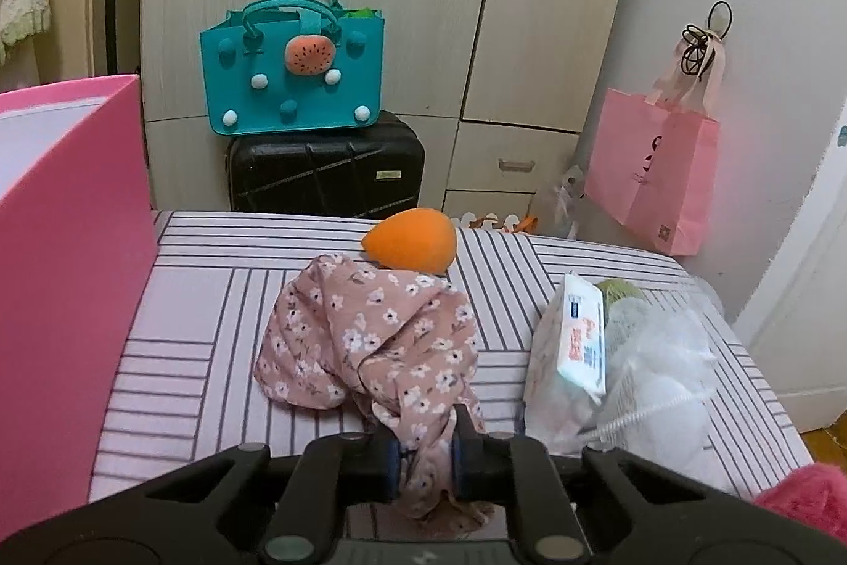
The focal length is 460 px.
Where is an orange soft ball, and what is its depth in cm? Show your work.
Pixel: (413, 239)
Endpoints: (367, 233), (456, 244)
Span in the image = sqrt((456 - 367)^2 + (244 - 233)^2) = 90 px
Actual span ≈ 5.0 cm
Distance = focal length * actual span / span in the image = 460 * 5.0 / 90 = 25.6 cm
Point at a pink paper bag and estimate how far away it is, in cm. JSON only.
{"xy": [651, 174], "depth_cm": 76.9}
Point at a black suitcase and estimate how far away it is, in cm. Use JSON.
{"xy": [324, 174], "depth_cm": 75.3}
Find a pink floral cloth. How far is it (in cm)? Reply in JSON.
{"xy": [367, 340], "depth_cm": 13.3}
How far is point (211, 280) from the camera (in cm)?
23.7
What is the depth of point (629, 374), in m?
0.169
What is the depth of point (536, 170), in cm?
113.8
